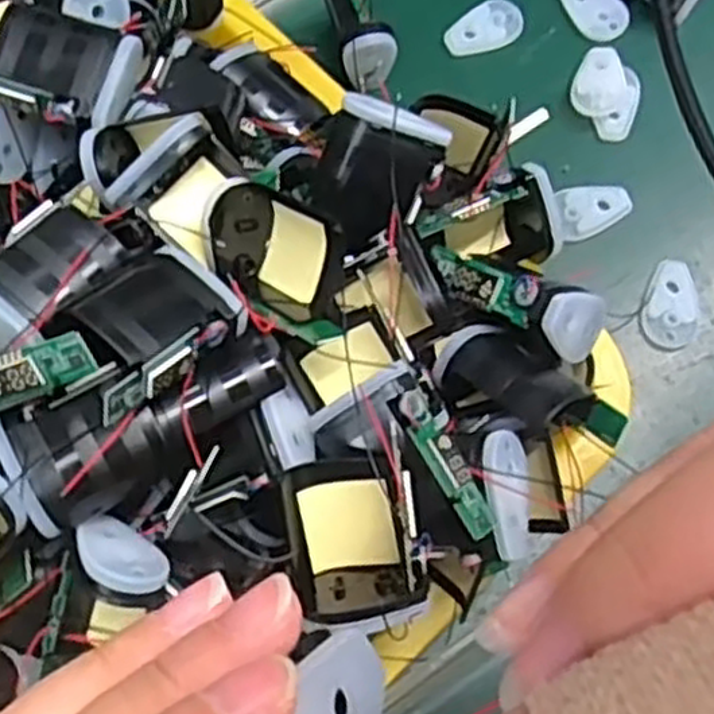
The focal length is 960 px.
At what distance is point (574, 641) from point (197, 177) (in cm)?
21.4

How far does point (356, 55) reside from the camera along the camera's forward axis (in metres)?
0.380

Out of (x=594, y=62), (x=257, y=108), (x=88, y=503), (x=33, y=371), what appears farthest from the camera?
(x=594, y=62)

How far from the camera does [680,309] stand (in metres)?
0.376

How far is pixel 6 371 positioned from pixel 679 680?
19.2cm

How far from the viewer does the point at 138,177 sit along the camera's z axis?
273 millimetres

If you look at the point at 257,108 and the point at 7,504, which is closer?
the point at 7,504

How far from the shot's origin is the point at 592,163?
1.304ft

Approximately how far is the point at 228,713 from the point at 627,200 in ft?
1.043

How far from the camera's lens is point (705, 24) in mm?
413

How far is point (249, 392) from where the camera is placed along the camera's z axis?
0.266 meters

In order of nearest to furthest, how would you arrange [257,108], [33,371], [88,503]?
[33,371] < [88,503] < [257,108]

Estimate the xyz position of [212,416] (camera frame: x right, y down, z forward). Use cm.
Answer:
(-4.0, 1.6, 26.4)

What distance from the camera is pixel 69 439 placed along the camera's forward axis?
0.254m

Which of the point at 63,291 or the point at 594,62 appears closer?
the point at 63,291

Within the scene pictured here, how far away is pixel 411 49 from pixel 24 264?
218 mm

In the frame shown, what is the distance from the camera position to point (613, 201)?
39.0cm

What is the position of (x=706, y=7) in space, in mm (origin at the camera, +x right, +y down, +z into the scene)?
(153, -153, 414)

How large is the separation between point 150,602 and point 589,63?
0.285 meters

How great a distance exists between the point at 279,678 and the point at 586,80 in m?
0.337

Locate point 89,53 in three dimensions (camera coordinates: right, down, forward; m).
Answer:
(-0.083, -0.094, 0.290)

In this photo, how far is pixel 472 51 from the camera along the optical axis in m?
0.410

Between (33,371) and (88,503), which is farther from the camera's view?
(88,503)
